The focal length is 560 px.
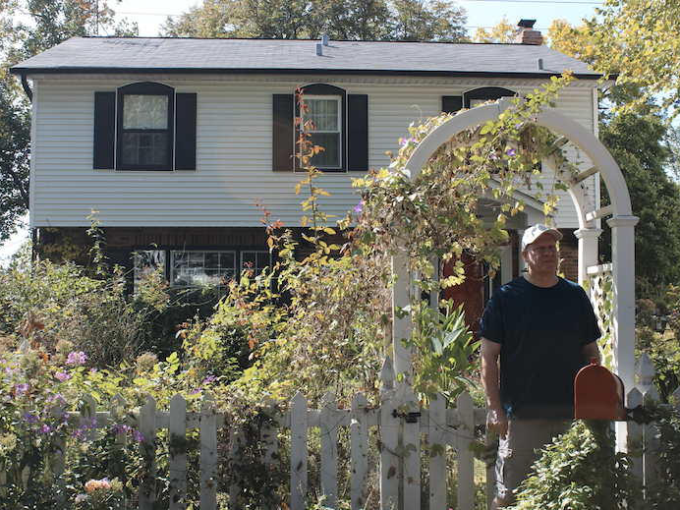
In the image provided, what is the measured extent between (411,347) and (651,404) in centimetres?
132

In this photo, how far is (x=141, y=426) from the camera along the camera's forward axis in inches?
121

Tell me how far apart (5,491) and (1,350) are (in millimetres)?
826

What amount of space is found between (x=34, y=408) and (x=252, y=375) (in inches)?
53.9

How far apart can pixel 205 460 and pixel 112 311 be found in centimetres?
425

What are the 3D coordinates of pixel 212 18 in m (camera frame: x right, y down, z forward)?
(-5.73, -10.66, 25.22)

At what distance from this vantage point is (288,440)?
3.61 m

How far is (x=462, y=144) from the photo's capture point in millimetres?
3996

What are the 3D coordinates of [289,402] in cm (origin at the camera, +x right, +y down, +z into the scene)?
(-29, 85, 322)

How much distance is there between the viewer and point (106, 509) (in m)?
2.78

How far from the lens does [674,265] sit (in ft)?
46.7

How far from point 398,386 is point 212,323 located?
8.62 ft

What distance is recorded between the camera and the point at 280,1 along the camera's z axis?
24.4 metres

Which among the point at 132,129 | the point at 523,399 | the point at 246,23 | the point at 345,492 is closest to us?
the point at 523,399

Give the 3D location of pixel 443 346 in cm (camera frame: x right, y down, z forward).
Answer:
(85, 75, 460)

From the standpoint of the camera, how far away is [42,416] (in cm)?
293

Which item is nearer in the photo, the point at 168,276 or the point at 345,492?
the point at 345,492

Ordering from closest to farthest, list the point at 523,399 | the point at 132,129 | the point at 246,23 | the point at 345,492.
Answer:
the point at 523,399 → the point at 345,492 → the point at 132,129 → the point at 246,23

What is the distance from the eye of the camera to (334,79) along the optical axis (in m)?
10.3

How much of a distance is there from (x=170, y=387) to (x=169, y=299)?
4.97 metres

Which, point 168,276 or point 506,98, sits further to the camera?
point 168,276

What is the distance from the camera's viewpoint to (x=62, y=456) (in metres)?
2.99

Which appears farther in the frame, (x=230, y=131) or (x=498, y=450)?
(x=230, y=131)
